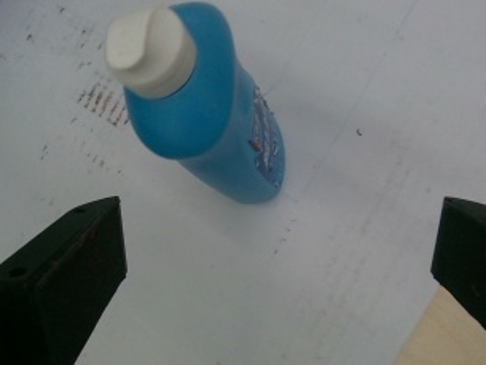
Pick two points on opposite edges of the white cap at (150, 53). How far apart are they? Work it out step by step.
True size ≈ 3.3 cm
Edges: (105, 53), (195, 53)
Size in the image = 195 − 105 = 90 px
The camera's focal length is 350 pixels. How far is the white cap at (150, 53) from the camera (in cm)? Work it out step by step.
Distance from the camera = focal length × true size / size in the image = 350 × 3.3 / 90 = 12.8 cm
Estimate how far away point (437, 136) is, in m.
0.274
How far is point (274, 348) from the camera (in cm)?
27.8
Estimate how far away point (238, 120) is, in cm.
16.7
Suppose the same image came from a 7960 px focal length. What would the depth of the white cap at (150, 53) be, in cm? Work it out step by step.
Distance from the camera = focal length × true size / size in the image = 7960 × 3.3 / 90 = 291.9 cm
